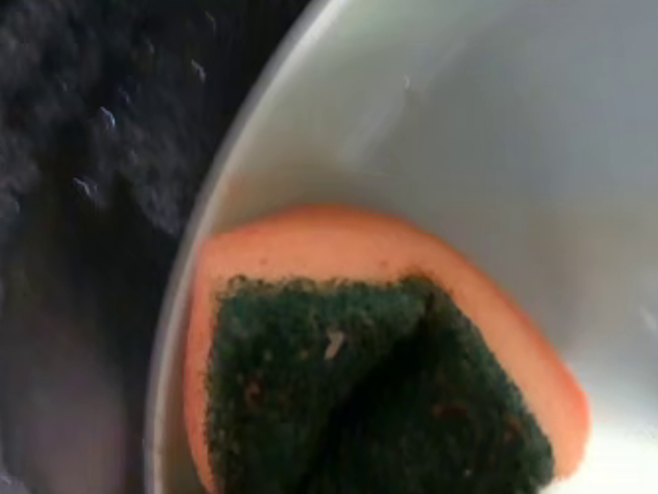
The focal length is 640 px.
Q: From the camera, how far is the orange-and-green sponge at [376, 411]?
A. 137mm B. 84mm
A: B
Q: What's the distance to the plate at [593, 113] from the camera position?
A. 194mm B. 404mm C. 93mm D. 841mm
A: C
Q: What depth would a depth sensor at the camera report for pixel [346, 196]?
A. 365mm B. 187mm C. 96mm
A: C
Q: What's the range from the camera to pixel [441, 360]?
A. 122mm B. 85mm
A: B
Q: Pixel [168, 352] or pixel [293, 445], farther from camera?
A. pixel [293, 445] B. pixel [168, 352]
A: B
Q: Estimate depth: pixel [415, 340].
A. 165mm B. 321mm C. 623mm D. 85mm
A: D
Q: Pixel [639, 234] is less than 200mm from camera, true?
A. Yes B. No
A: A
Q: What's the distance from my viewpoint to pixel [200, 178]?
A. 46mm B. 10mm C. 98mm D. 21mm
A: C
